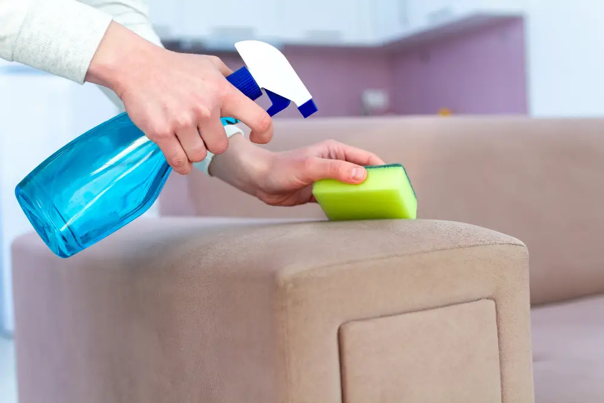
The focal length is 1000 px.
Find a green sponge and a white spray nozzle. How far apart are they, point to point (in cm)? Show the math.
Green sponge: pixel (369, 196), depth: about 85.5 cm
White spray nozzle: pixel (270, 78), depth: about 79.2 cm
Gap in the image plane: about 12.4 cm
Depth gap = 85.5 - 79.2 = 6.3 cm
Straight-line distance = sqrt(gap in the image plane^2 + depth gap^2) = sqrt(12.4^2 + 6.3^2) = 13.9 cm
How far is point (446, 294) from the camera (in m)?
0.750
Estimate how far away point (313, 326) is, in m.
0.708
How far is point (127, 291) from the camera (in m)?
0.854
